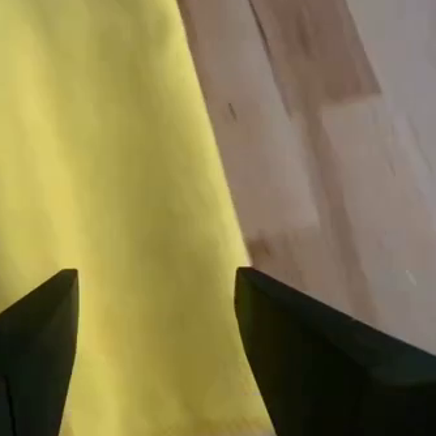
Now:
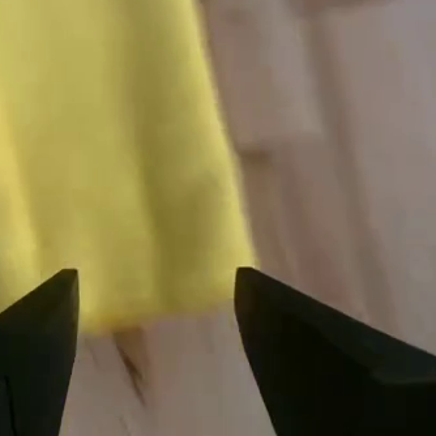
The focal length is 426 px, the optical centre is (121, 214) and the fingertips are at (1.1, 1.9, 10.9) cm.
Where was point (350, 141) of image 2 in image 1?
[347, 230]
